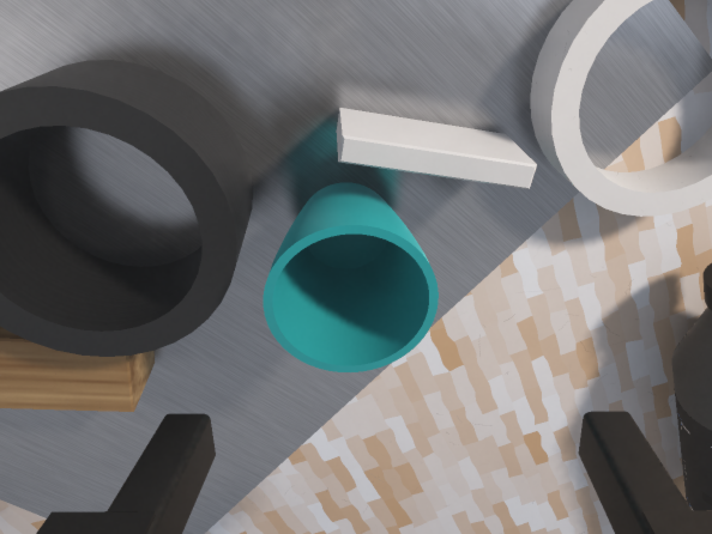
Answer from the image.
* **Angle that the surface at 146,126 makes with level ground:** 0°
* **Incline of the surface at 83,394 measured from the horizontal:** 0°
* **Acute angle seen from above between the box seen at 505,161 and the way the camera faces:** 76°
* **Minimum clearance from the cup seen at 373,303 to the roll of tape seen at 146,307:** 12 millimetres
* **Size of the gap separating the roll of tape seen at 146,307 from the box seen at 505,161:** 38 millimetres
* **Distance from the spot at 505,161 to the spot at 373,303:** 78 millimetres
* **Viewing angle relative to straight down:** 30°
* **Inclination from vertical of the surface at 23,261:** 0°
